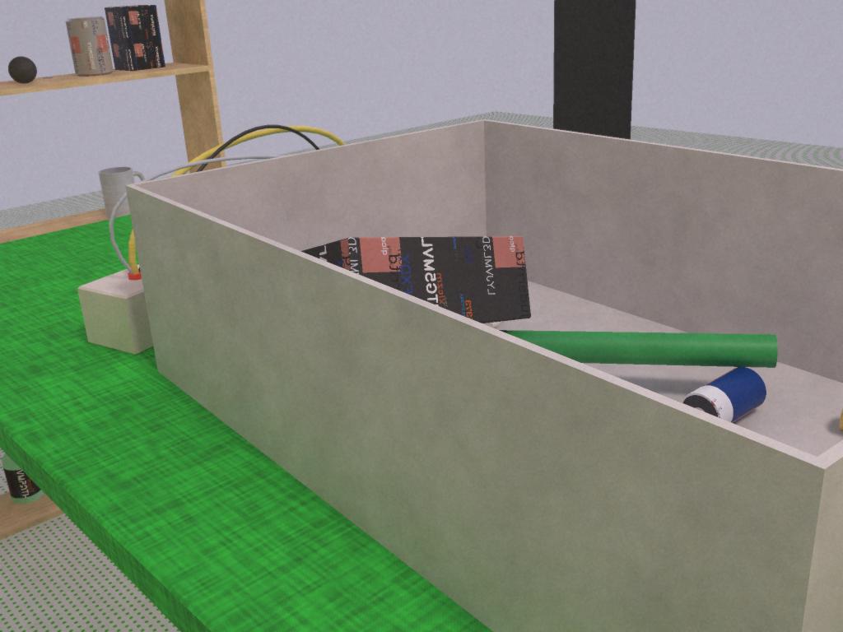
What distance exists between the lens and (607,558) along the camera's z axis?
1.208ft

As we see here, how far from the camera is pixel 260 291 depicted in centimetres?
56.8

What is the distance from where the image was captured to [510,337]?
385 mm

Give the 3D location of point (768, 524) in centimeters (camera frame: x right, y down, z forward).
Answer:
(11.9, 7.2, 29.8)

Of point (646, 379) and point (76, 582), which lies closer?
point (646, 379)

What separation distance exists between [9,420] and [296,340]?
0.31 m

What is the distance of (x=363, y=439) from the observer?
0.51m

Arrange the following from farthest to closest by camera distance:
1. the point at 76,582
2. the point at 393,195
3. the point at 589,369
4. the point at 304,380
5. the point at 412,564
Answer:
the point at 76,582 → the point at 393,195 → the point at 304,380 → the point at 412,564 → the point at 589,369

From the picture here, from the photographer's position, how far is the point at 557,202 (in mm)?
883

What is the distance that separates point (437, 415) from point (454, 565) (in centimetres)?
8.9

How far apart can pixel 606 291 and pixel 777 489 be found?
1.909 feet

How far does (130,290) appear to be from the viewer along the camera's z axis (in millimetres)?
811

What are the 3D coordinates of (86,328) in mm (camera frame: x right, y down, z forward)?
(-324, 12, 843)

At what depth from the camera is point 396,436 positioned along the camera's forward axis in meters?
0.48

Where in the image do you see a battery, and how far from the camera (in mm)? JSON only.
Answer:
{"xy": [729, 394], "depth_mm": 619}

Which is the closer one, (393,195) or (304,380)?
(304,380)

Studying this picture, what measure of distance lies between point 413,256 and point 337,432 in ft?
0.50

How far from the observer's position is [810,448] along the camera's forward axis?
60.2 cm
